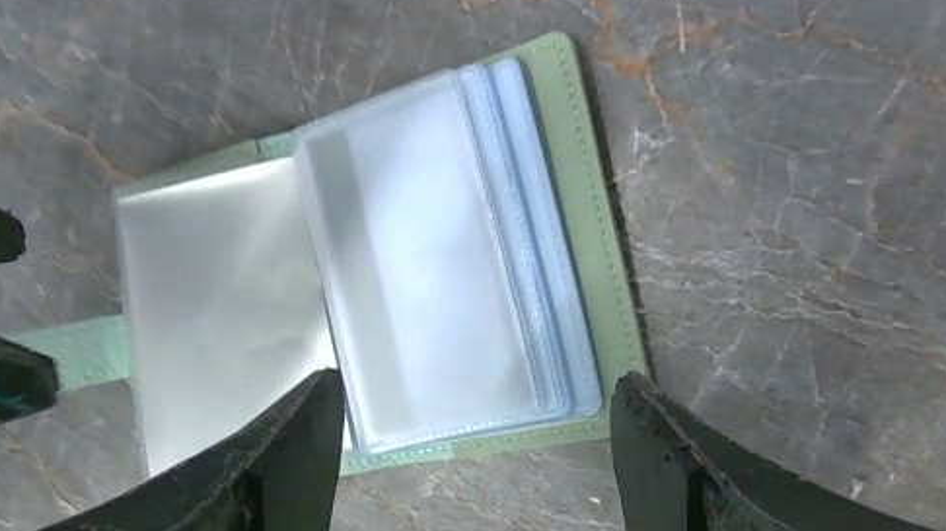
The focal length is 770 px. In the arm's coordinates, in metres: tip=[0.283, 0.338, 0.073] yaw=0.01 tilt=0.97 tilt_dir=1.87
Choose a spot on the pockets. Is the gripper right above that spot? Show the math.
Pockets: pixel (431, 249)
Going straight down, the gripper lands at: (549, 373)
Error right in the picture ~ -0.032 m
Error up in the picture ~ 0.032 m
Picture right, in the arm's axes = (cos(yaw), sin(yaw)) = (cos(0.01), sin(0.01)) = (1.000, 0.010)
Picture up, in the arm's axes = (-sin(yaw), cos(yaw)) = (-0.010, 1.000)
Move = error right * picture right + error up * picture up = -0.032 * (1.000, 0.010) + 0.032 * (-0.010, 1.000) = (-0.032, 0.032) m
Target = tip + move = (0.283, 0.338) + (-0.032, 0.032) = (0.251, 0.370) m
Distance to move = sqrt((-0.032)**2 + 0.032**2) = 0.045 m
Lined up (within 0.02 m)? 0.045 >= 0.02, so no
